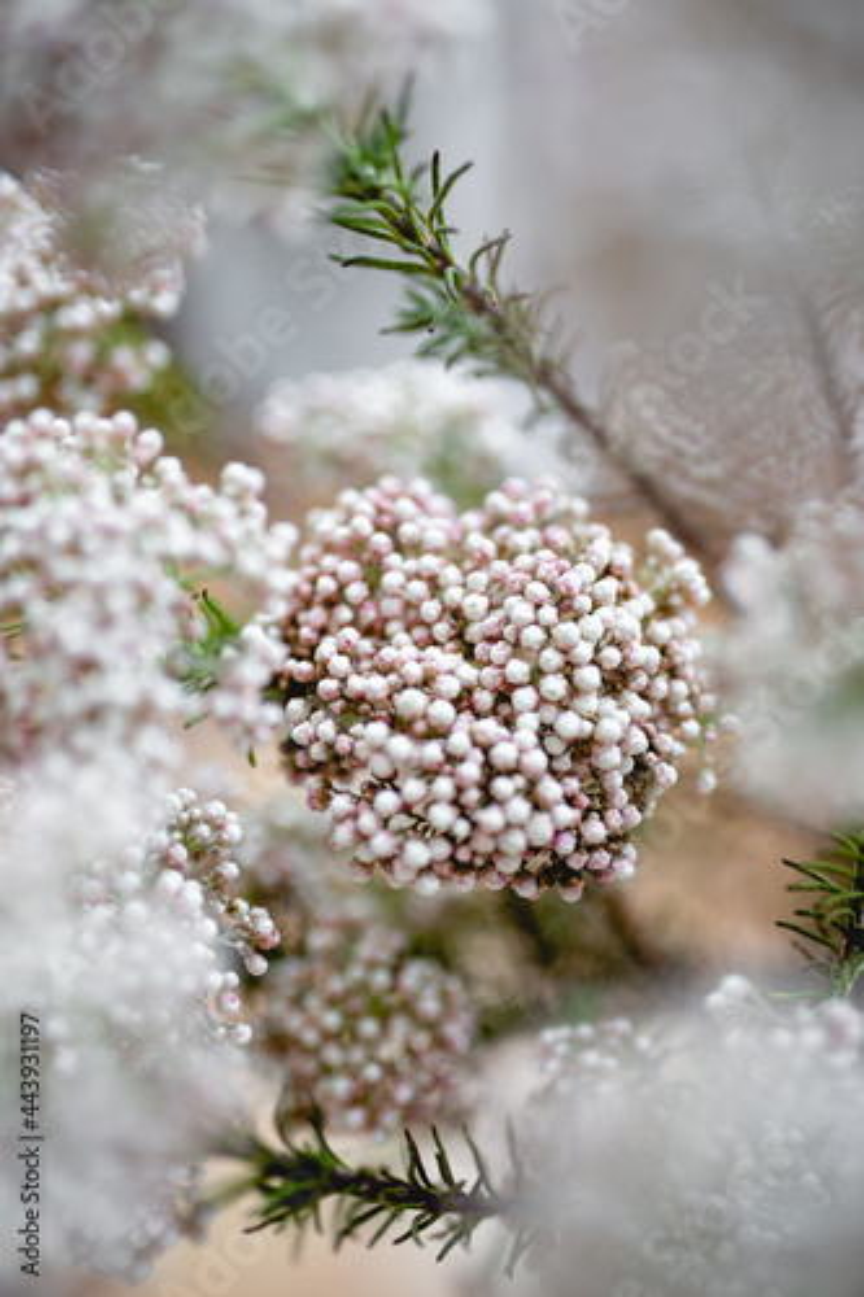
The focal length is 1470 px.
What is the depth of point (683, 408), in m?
0.28
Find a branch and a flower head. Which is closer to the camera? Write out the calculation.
Branch: at (380, 1194), depth ≈ 22.6 cm
Flower head: at (489, 686), depth ≈ 20.3 cm
Depths: 20.3 < 22.6
Closer to the camera: flower head
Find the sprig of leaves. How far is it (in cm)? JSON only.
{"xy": [457, 286], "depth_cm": 22.3}
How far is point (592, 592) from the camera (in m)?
0.21
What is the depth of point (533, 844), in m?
0.20
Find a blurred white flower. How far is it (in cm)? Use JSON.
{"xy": [403, 429], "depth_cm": 30.6}
